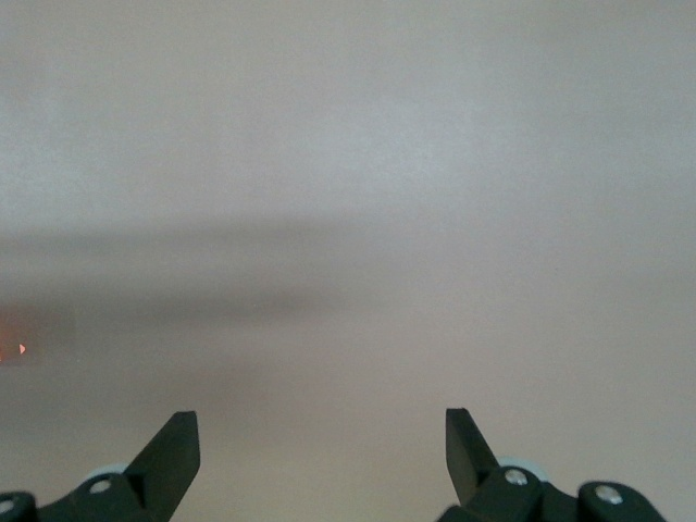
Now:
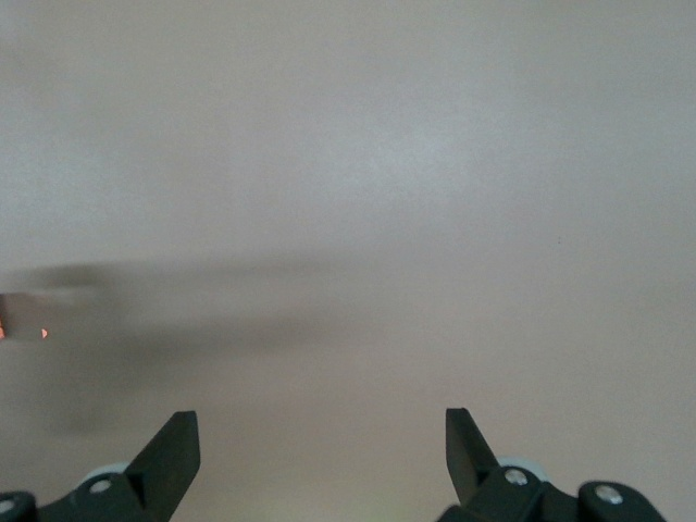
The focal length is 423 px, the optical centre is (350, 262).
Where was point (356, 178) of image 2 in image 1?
[350, 202]
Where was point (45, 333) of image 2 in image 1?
[22, 348]
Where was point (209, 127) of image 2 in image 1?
[198, 143]
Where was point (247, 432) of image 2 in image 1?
[230, 453]
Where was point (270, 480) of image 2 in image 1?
[252, 501]
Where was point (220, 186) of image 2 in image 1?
[208, 205]
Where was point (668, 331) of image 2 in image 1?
[661, 366]
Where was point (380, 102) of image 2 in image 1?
[378, 124]
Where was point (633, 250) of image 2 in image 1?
[631, 285]
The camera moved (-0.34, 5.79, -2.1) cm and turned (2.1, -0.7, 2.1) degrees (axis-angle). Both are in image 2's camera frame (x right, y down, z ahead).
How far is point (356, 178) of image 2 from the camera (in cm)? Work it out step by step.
Same point in image 1: (350, 202)
Lens distortion: small
Corrected for the turn = (350, 202) rotated by (-2.1, 0.7, -2.1) degrees = (353, 218)
Parallax in y = 218 - 178 = 40 px
Pixels from centre = 218 - 262 = -44 px
Depth = (focal length * move down - pixels from centre * move ahead) / parallax = (423 * 5.79 - (-44) * (-2.1)) / 40 = (2449.17 - 92.4) / 40 = 2356.77 / 40 = 58.9 cm
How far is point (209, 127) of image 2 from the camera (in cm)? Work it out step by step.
Same point in image 1: (198, 143)
Lens distortion: small
Corrected for the turn = (198, 143) rotated by (-2.1, 0.7, -2.1) degrees = (201, 165)
Parallax in y = 165 - 127 = 38 px
Pixels from centre = 165 - 262 = -97 px
Depth = (focal length * move down - pixels from centre * move ahead) / parallax = (423 * 5.79 - (-97) * (-2.1)) / 38 = (2449.17 - 203.7) / 38 = 2245.47 / 38 = 59.1 cm
